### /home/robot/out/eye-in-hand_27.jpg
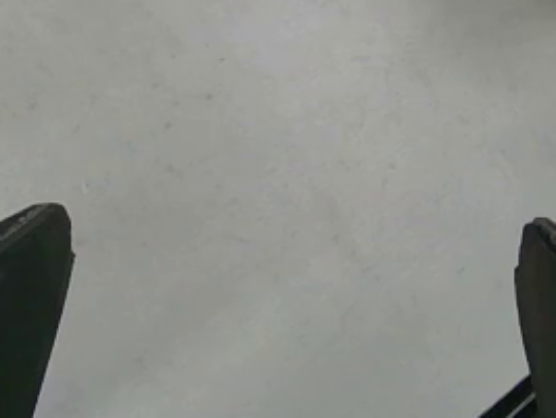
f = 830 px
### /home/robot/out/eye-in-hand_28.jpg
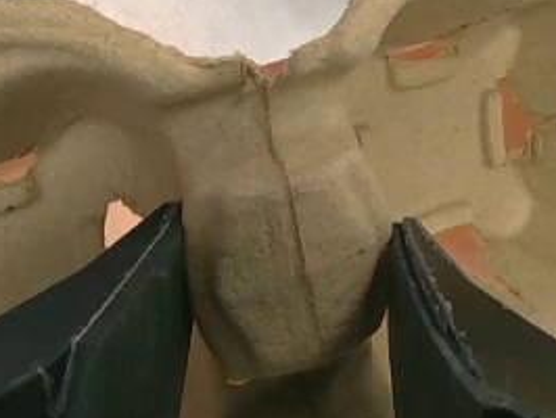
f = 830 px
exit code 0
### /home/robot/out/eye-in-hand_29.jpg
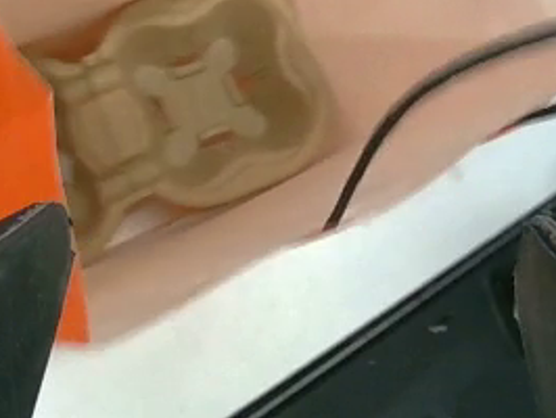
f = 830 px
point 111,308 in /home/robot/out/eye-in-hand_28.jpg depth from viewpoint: 3.9 inches.
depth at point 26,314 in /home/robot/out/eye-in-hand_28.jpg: 3.8 inches.
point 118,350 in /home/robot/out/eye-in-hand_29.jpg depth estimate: 18.1 inches.
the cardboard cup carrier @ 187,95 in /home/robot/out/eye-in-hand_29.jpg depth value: 16.7 inches.
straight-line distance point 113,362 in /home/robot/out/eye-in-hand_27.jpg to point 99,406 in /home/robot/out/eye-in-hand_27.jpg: 0.7 inches.
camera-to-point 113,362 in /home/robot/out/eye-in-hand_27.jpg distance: 13.6 inches.
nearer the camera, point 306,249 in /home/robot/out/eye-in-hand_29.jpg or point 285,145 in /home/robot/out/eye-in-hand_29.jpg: Point 285,145 in /home/robot/out/eye-in-hand_29.jpg.
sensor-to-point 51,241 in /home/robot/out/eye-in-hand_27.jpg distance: 5.7 inches.
